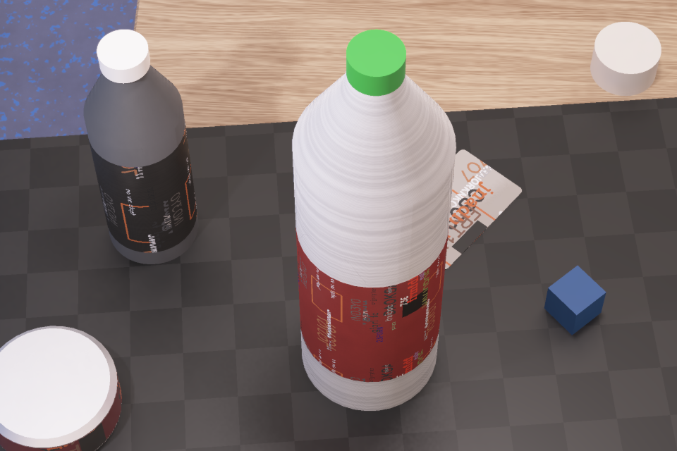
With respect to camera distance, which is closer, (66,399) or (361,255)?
(361,255)

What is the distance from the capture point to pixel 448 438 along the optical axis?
108.4cm

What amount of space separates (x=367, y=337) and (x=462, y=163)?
224 millimetres

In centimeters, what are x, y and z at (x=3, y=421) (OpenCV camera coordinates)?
(-20.5, 12.0, 105.3)

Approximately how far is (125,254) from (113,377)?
0.366 feet

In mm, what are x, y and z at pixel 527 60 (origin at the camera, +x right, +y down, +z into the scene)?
(137, -120, 1247)

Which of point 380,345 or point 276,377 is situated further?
point 276,377

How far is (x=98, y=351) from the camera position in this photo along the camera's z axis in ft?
3.54

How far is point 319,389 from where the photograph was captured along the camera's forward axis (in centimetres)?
109.9

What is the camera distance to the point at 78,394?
1062 millimetres

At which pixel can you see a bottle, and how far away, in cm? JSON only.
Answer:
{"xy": [140, 153], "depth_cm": 104.5}

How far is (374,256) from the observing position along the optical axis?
3.070 ft

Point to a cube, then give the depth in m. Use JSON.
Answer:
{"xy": [575, 299], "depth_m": 1.107}

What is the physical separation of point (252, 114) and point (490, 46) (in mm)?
183

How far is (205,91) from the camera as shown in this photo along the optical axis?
1.23 m

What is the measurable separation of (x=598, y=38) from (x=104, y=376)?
16.94 inches

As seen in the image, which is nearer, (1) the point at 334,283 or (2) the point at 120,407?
(1) the point at 334,283

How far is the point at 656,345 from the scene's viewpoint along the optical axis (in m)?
1.12

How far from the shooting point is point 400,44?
85.8 cm
